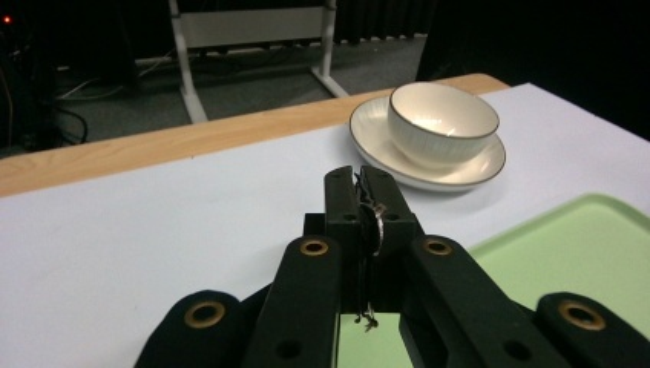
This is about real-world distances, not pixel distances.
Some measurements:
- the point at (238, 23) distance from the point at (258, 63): 491 mm
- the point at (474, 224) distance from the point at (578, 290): 98 mm
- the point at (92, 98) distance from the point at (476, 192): 1860 mm
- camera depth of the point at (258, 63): 2095 mm
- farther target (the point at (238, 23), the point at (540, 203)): The point at (238, 23)
